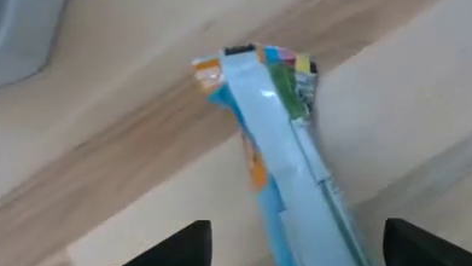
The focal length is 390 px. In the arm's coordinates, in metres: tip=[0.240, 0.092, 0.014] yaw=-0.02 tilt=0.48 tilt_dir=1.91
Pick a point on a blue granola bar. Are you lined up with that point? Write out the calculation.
Blue granola bar: pixel (297, 227)
Spot straight below the gripper: (306, 234)
Gap right in the image ≈ -0.003 m
Gap up in the image ≈ 0.002 m
Image right, in the arm's axes = (cos(yaw), sin(yaw)) = (cos(-0.02), sin(-0.02)) = (1.000, -0.020)
Image up, in the arm's axes = (-sin(yaw), cos(yaw)) = (0.020, 1.000)
Move = gap right * image right + gap up * image up = -0.003 * (1.000, -0.020) + 0.002 * (0.020, 1.000) = (-0.003, 0.002) m
Target = tip + move = (0.240, 0.092) + (-0.003, 0.002) = (0.237, 0.094) m
Length of the move = sqrt((-0.003)^2 + 0.002^2) = 0.004 m
Lined up (within 0.02 m)? 0.004 < 0.02, so yes
